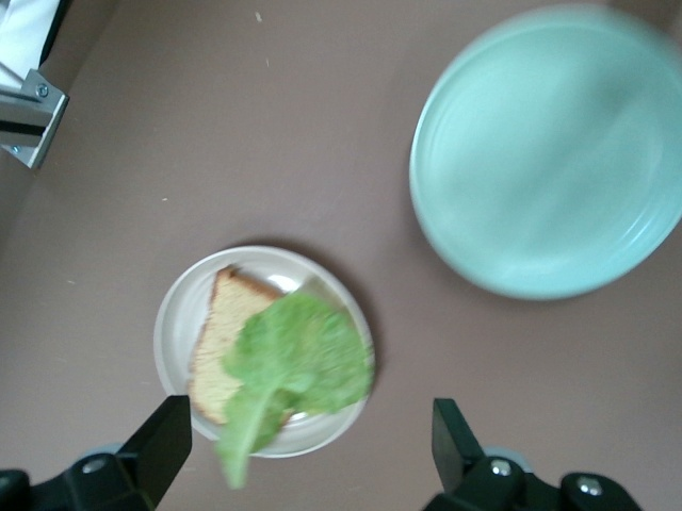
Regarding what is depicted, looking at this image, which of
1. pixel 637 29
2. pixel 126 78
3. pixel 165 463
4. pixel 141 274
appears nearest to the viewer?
pixel 165 463

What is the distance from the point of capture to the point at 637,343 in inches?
13.13

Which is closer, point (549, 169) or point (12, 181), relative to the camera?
point (549, 169)

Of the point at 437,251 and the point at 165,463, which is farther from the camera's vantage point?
the point at 437,251

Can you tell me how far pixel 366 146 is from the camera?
13.40 inches

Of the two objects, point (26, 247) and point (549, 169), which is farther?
point (26, 247)

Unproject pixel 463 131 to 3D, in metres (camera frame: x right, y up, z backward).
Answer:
(0.092, 0.097, -0.318)

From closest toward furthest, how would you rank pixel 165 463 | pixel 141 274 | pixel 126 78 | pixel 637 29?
pixel 165 463 < pixel 637 29 < pixel 126 78 < pixel 141 274

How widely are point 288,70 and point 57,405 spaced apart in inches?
16.76

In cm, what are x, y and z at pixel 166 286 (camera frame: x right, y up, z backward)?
(-17.0, -2.9, -39.6)

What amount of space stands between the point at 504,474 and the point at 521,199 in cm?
26.1

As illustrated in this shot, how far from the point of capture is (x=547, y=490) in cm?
10.2

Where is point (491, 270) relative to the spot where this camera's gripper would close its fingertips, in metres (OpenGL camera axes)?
(0.127, 0.049, -0.159)

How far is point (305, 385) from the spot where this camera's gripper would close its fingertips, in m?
0.183

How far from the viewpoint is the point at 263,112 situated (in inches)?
13.76

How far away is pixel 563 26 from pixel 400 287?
22.6 cm

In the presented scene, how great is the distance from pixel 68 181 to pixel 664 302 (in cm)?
53.5

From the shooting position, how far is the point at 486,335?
13.88 inches

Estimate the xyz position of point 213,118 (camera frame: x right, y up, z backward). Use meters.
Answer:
(-0.113, 0.121, -0.358)

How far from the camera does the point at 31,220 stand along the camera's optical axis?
0.407 m

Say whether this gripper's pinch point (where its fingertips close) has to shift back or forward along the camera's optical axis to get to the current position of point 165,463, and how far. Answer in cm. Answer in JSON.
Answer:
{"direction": "back", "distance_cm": 3.6}

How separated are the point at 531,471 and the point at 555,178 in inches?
10.20

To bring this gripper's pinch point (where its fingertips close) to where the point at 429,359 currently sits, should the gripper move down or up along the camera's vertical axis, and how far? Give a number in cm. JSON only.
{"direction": "down", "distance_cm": 3.1}

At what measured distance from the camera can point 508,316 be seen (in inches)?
13.65

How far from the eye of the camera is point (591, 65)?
292 millimetres

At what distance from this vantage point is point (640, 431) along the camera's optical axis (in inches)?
13.62

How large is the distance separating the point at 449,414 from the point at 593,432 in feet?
0.996
